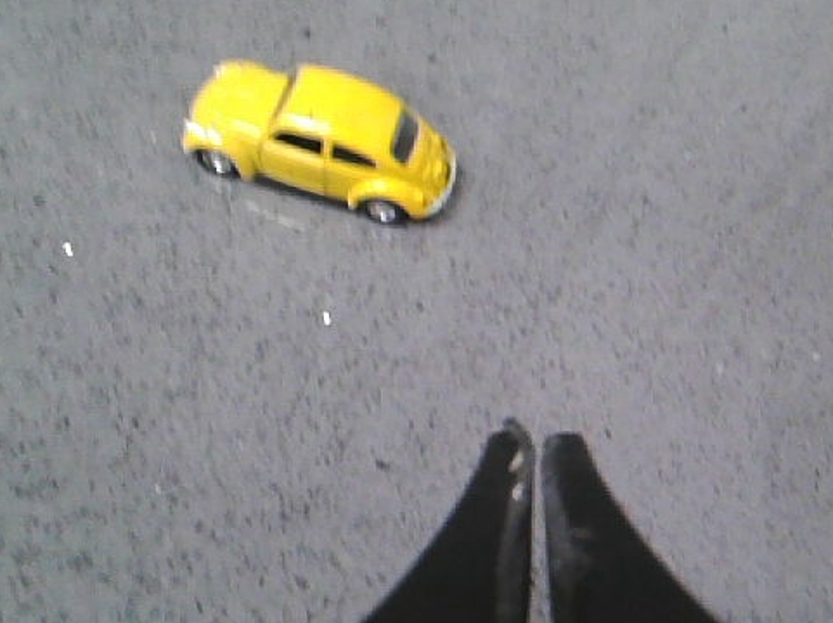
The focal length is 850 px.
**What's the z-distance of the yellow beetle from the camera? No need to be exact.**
Maybe 332mm.

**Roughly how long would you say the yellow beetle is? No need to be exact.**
109mm, roughly.

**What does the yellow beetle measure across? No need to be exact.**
Just about 50mm.

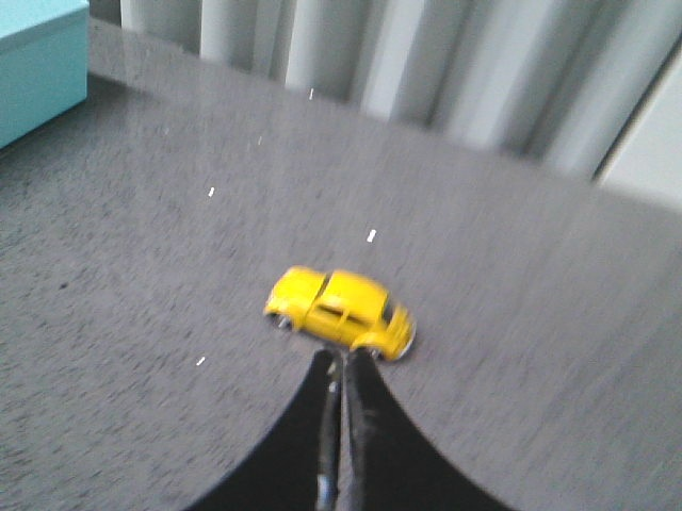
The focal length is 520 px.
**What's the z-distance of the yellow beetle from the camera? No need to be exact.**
Maybe 362mm.

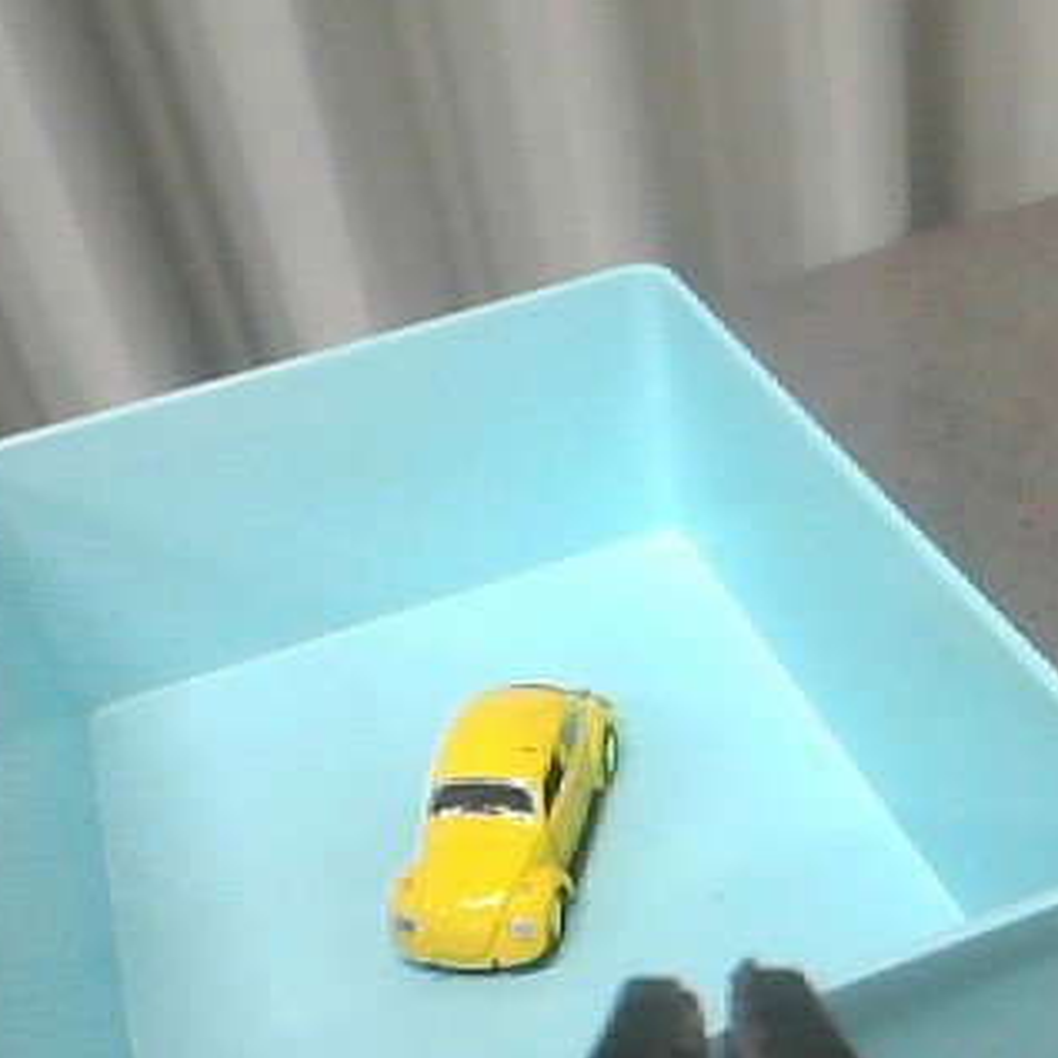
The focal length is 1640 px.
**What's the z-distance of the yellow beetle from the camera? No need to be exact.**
Maybe 454mm.

